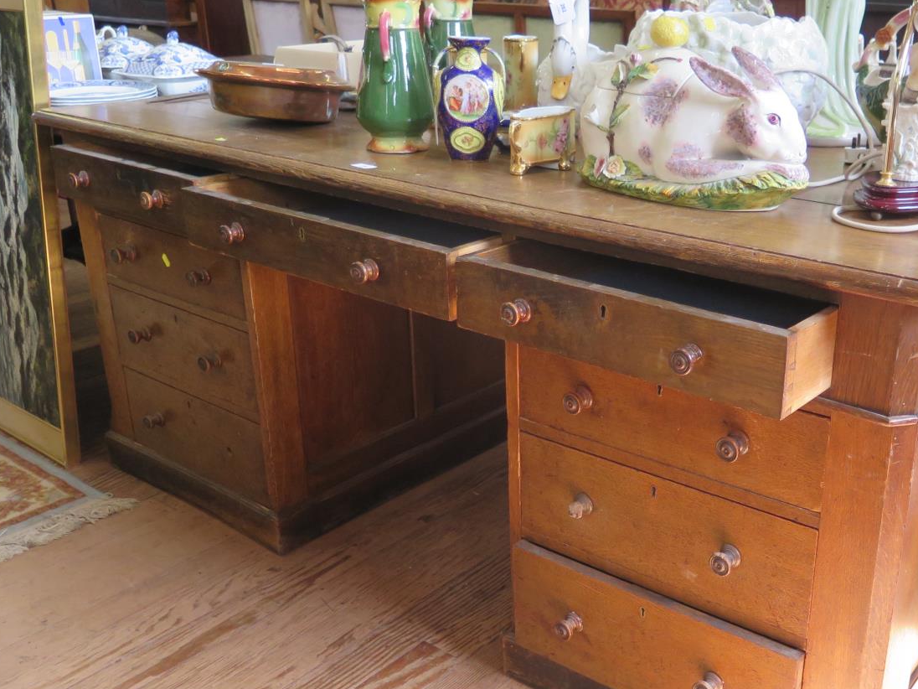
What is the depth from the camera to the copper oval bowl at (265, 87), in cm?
169.3
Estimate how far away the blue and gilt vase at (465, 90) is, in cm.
143.1
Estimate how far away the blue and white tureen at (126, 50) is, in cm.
212.9
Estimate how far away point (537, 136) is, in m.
1.391
